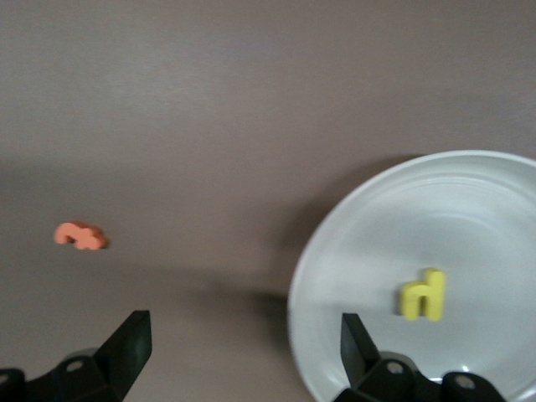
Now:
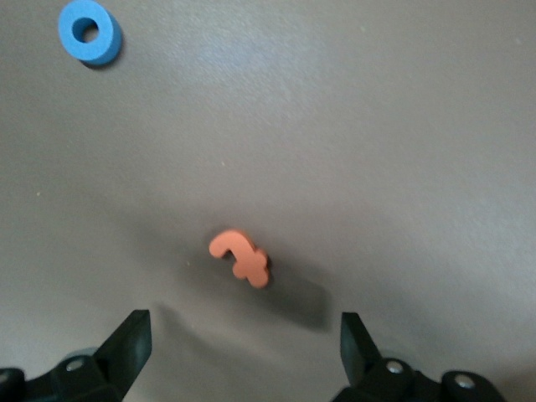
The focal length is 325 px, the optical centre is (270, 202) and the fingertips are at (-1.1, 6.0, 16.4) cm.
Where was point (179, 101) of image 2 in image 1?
out of view
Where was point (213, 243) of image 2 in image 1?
[55, 235]
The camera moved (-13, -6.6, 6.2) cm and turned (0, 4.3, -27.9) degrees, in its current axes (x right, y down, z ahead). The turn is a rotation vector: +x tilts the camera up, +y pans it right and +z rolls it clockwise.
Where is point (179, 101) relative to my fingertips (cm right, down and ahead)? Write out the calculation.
In image 1: out of view, so can't triangulate
Depth by eye ≈ 14.9 cm
Right of the camera = (x − centre x) × depth / focal length = (179 − 270) × 14.9 / 325 = -4.2 cm
Down from the camera = (y − centre y) × depth / focal length = (101 − 202) × 14.9 / 325 = -4.6 cm
From the fingertips = (right, down, depth) − fingertips = (-4.2, -4.6, 14.9) − (-1.1, 6.0, 16.4) = (-3.1, -10.6, -1.5) cm
Would closing now pinch that exact spot? no
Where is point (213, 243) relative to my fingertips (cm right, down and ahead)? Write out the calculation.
In image 1: (55, 235)
Lens distortion: small
With the camera's turn undone = (55, 235) rotated by (0, -4.3, 27.9) degrees = (29, 121)
Shift in x = 29 − 213 = -184 px
Pixels from centre = 29 − 270 = -241 px
Depth = (focal length × move right − pixels from centre × move ahead) / shift = (325 × (-13) − (-241) × 6.2) / (-184) = (-4225 − (-1494.2)) / (-184) = -2730.8 / (-184) = 14.8 cm
Right of the camera = (x − centre x) × depth / focal length = (213 − 270) × 14.8 / 325 = -2.6 cm
Down from the camera = (y − centre y) × depth / focal length = (243 − 202) × 14.8 / 325 = 1.9 cm
From the fingertips = (right, down, depth) − fingertips = (-2.6, 1.9, 14.8) − (-1.1, 6.0, 16.4) = (-1.5, -4.1, -1.6) cm
Would closing now pinch that exact spot? no
